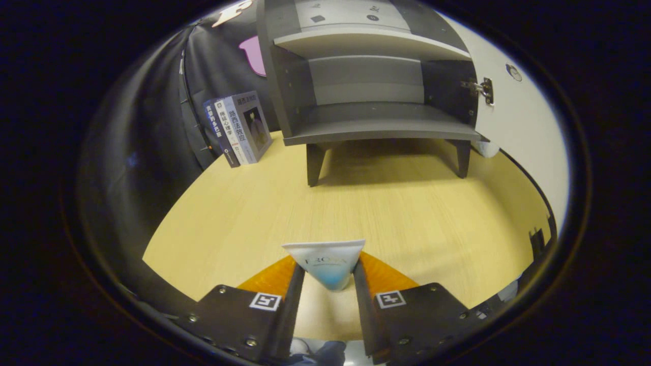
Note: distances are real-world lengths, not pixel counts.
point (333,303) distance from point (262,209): 22.6 cm.
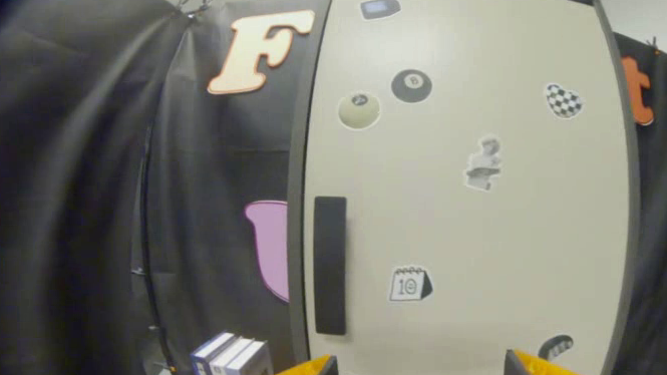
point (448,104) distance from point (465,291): 21.4 cm.
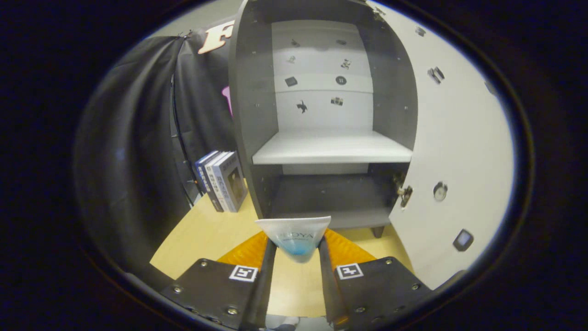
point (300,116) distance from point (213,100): 49.4 cm.
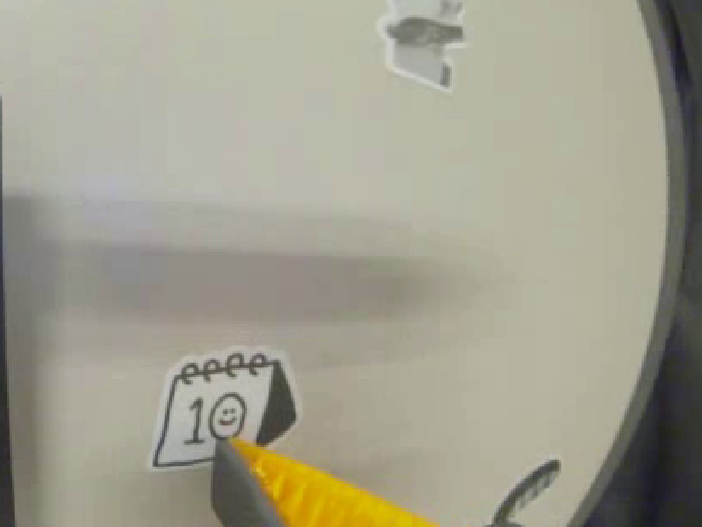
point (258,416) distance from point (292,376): 1.6 cm.
